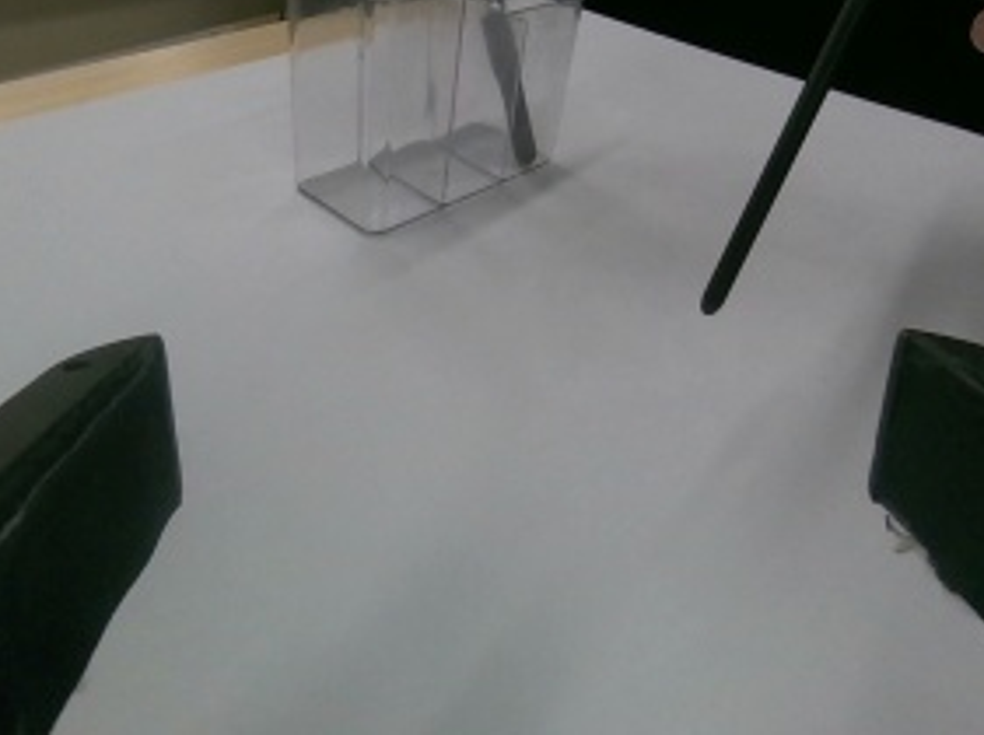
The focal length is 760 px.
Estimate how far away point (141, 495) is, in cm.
8.2
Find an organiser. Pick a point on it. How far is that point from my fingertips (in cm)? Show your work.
Where the fingertips would meet: at (513, 366), depth ≈ 11.4 cm
Organiser: at (407, 89), depth ≈ 29.5 cm
Forward = object depth − fingertip depth = 29.5 − 11.4 = 18.1 cm
Right of the fingertips ≈ -2.6 cm
Down from the fingertips ≈ -9.6 cm
Straight-line distance = √(forward² + right² + down²) = √(18.1² + (-2.6)² + (-9.6)²) = 20.7 cm
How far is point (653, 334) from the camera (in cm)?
29.3
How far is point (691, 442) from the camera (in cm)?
24.9
